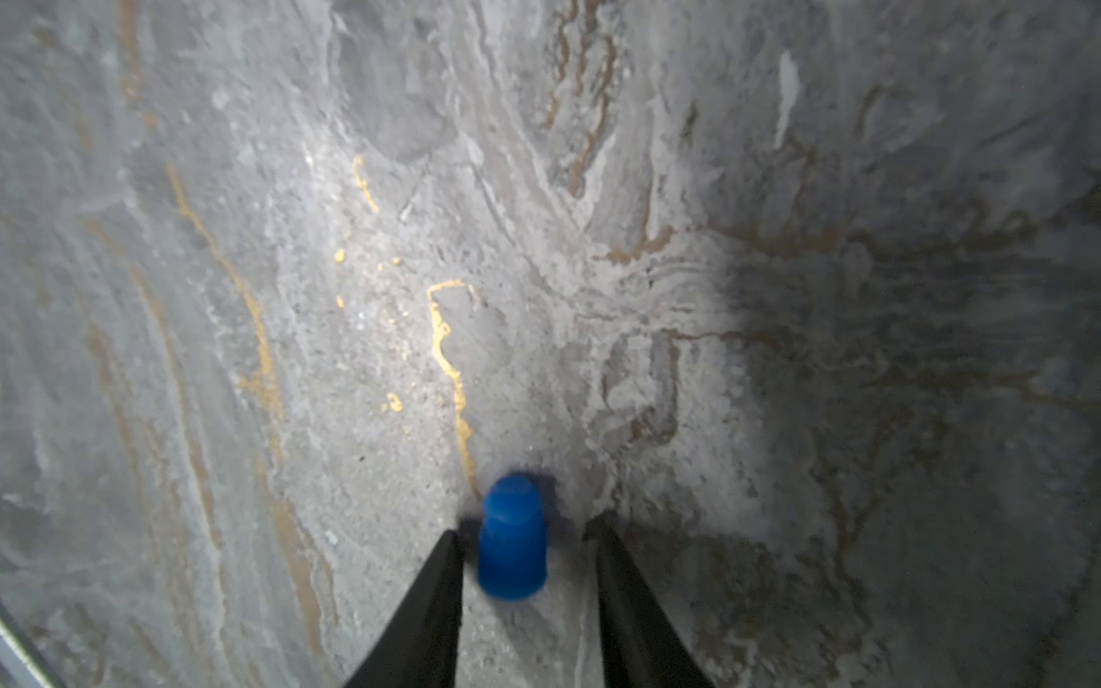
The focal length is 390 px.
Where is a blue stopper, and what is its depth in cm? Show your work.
Location: (514, 531)
Opposite edges: (479, 538), (546, 538)
Size in pixels = 546 - 479 = 67 px
Real size ≈ 1.5 cm
Distance = focal length · real size / size in pixels = 390 · 1.5 / 67 = 8.7 cm
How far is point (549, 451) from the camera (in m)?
0.091
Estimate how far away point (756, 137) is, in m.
0.073
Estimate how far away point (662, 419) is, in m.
0.088
